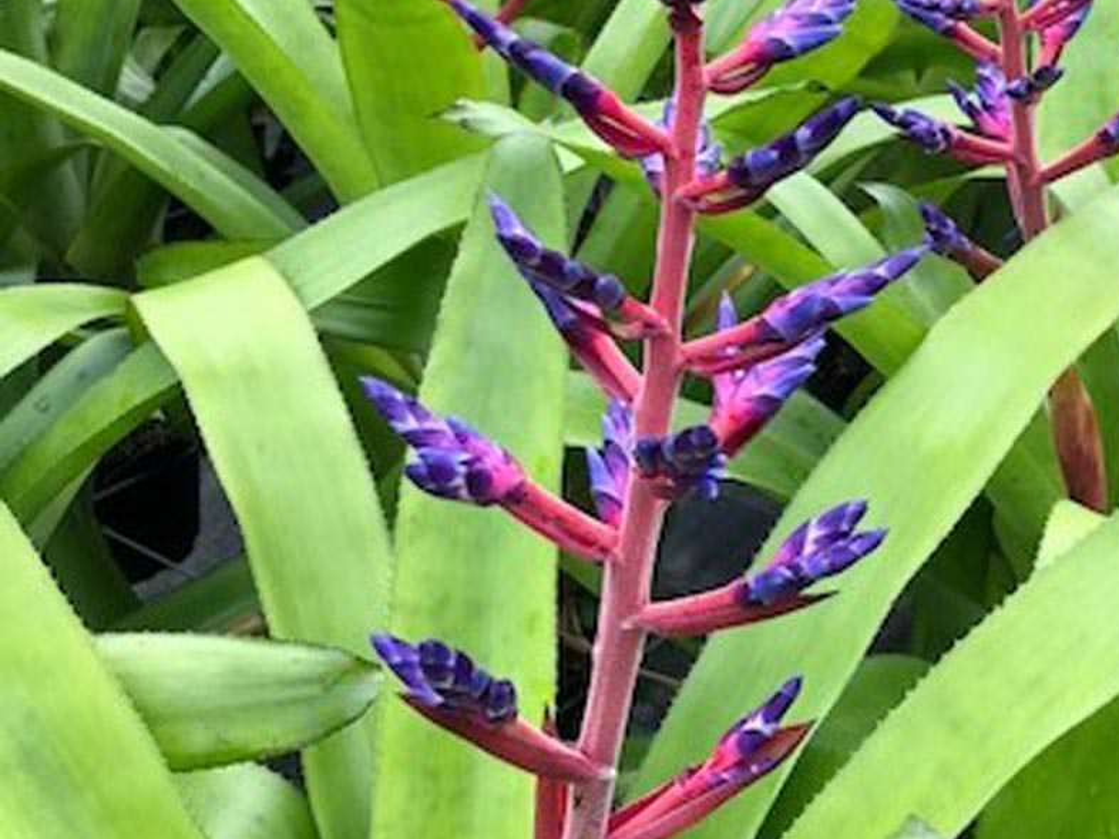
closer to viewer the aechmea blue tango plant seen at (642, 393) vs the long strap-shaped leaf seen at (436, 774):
the aechmea blue tango plant
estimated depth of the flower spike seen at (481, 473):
841 mm
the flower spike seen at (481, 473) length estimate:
81 mm
